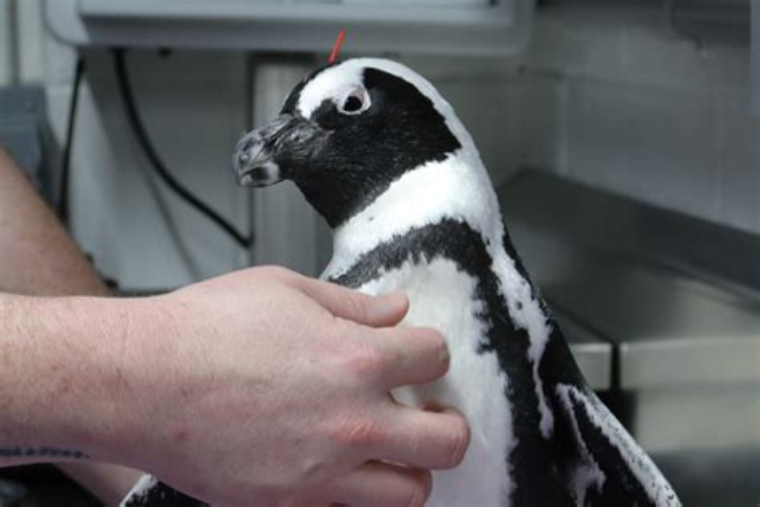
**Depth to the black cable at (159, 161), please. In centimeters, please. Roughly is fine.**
Roughly 150 centimeters.

